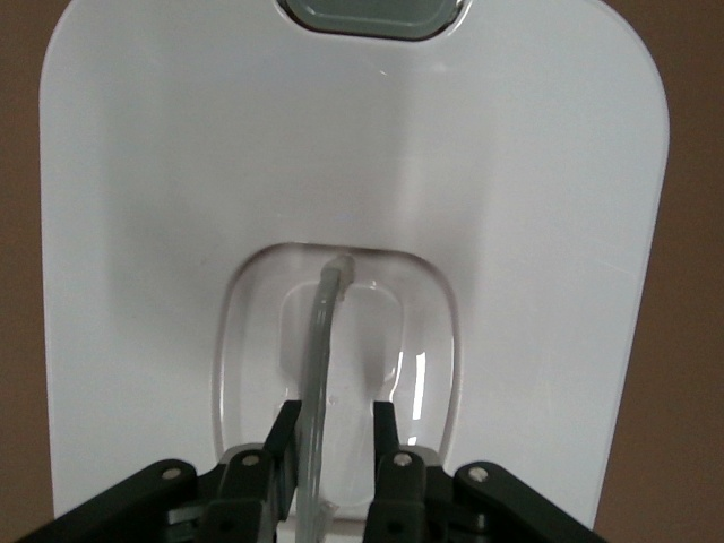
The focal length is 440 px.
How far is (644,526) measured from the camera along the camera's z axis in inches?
7.61

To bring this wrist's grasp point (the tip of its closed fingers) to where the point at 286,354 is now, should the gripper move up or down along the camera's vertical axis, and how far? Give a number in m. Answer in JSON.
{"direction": "up", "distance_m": 0.031}

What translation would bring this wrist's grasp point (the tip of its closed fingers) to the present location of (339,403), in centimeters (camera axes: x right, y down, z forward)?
(0.0, -1.0, 1.5)

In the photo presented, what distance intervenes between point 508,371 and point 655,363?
0.199ft

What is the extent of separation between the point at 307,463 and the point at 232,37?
0.15 meters

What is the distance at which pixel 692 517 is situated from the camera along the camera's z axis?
192 mm

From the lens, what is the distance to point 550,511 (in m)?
0.10

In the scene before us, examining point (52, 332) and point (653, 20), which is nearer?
point (653, 20)

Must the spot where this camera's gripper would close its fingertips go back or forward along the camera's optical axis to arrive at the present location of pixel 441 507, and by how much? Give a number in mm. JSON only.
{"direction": "back", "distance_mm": 57}

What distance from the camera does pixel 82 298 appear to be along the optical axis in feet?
0.56

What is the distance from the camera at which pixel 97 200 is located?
0.535ft

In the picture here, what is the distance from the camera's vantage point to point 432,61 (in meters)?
0.15

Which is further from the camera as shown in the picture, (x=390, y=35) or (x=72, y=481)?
(x=72, y=481)

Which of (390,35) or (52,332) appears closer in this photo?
(390,35)

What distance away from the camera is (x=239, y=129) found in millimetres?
157

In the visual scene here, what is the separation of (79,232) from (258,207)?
70 mm

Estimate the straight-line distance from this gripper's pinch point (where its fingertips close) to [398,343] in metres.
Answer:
0.04

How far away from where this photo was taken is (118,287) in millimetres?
170

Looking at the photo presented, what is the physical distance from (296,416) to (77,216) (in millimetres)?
112

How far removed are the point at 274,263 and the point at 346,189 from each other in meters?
0.04

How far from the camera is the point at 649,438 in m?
0.18

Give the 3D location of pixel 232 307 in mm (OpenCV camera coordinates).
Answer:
(-53, 12, 173)

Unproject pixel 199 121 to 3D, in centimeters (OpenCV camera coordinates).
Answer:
(-5.9, -5.5, 15.6)

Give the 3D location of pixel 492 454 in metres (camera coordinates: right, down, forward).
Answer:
(0.054, 0.075, 0.184)

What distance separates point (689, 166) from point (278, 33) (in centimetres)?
15.7
